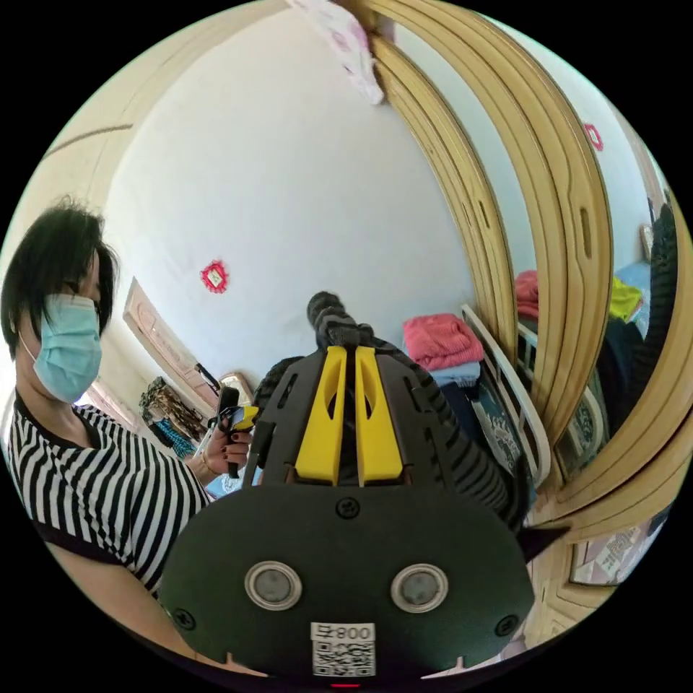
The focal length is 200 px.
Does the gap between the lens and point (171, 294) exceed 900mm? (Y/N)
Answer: Y
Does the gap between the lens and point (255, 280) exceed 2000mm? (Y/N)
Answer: N
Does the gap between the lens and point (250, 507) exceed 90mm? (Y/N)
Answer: N
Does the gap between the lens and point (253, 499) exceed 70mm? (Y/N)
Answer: N
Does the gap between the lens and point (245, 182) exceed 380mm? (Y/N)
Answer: Y
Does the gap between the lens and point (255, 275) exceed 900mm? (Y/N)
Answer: Y
